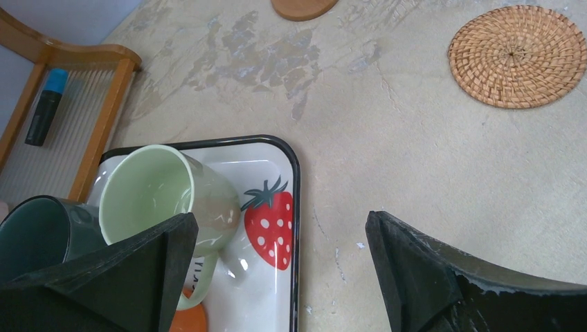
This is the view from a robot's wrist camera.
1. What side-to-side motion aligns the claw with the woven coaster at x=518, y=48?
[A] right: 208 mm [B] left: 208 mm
[A]
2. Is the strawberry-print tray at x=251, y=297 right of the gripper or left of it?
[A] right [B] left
[B]
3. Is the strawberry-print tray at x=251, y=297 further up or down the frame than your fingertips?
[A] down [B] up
[A]
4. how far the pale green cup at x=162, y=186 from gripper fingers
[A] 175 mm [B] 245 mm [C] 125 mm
[A]
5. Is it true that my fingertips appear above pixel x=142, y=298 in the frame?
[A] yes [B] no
[A]
